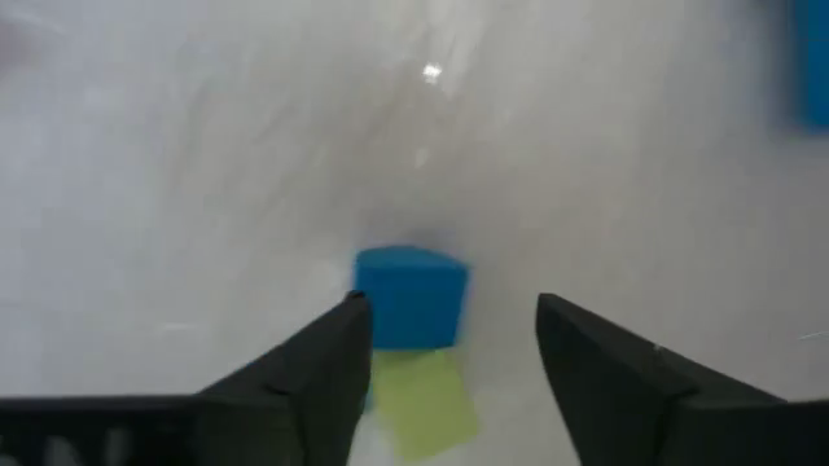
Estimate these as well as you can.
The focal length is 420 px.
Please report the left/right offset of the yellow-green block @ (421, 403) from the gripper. Left: 0.9 cm.
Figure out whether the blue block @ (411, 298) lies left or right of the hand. Left.
